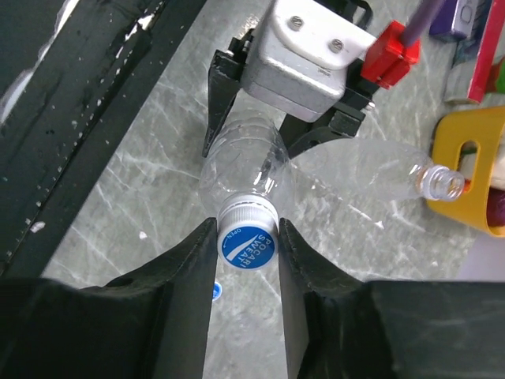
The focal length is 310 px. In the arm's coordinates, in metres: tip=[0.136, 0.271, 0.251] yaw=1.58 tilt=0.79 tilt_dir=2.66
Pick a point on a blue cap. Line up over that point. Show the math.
Blue cap: pixel (245, 242)
Spot straight below the gripper: (247, 226)
Error right in the image ≈ -0.005 m
Error up in the image ≈ -0.004 m
Image right, in the arm's axes = (cos(yaw), sin(yaw)) = (cos(1.58), sin(1.58)) = (-0.009, 1.000)
Image up, in the arm's axes = (-sin(yaw), cos(yaw)) = (-1.000, -0.009)
Move = error right × image right + error up × image up = -0.005 × (-0.009, 1.000) + (-0.004) × (-1.000, -0.009) = (0.004, -0.005) m
Goal = tip + move = (0.136, 0.271) + (0.004, -0.005) = (0.140, 0.266) m
Distance to move = √(0.004² + (-0.005)²) = 0.006 m
Lined up already (within 0.02 m)? 0.006 < 0.02, so yes
